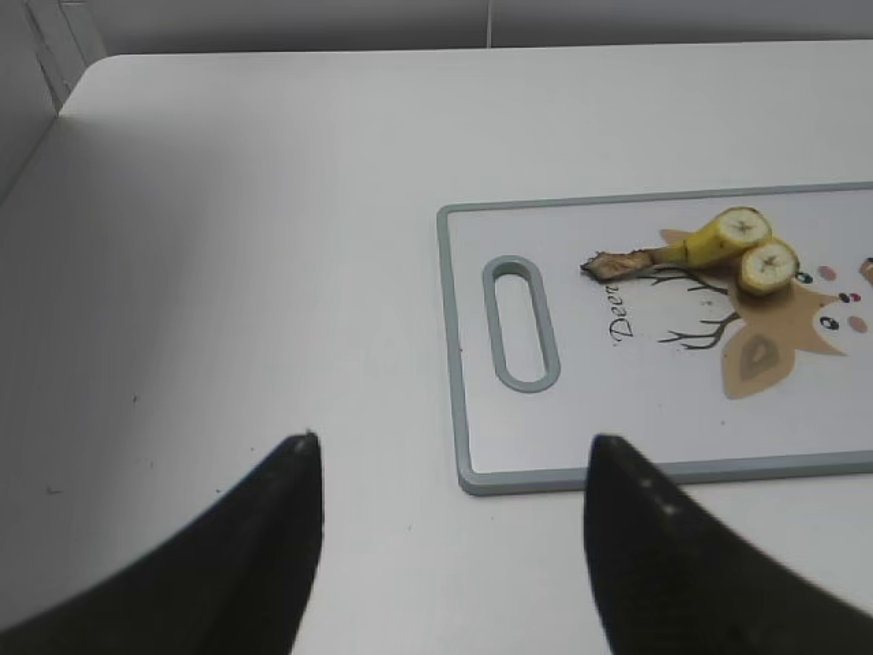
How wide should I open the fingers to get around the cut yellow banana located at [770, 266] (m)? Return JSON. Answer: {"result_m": 0.040}
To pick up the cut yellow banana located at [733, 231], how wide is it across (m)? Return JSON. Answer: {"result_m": 0.025}
